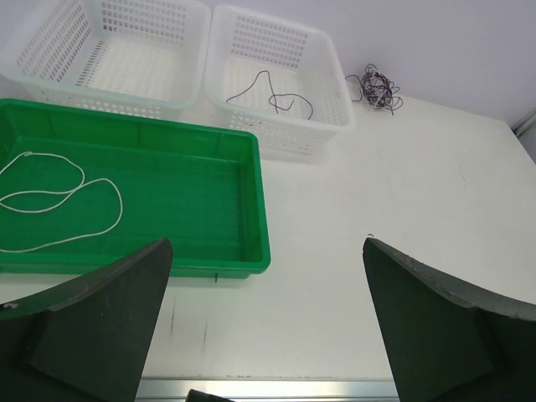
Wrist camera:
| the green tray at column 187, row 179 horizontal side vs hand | Left |
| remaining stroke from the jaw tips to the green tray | 0.29 m |
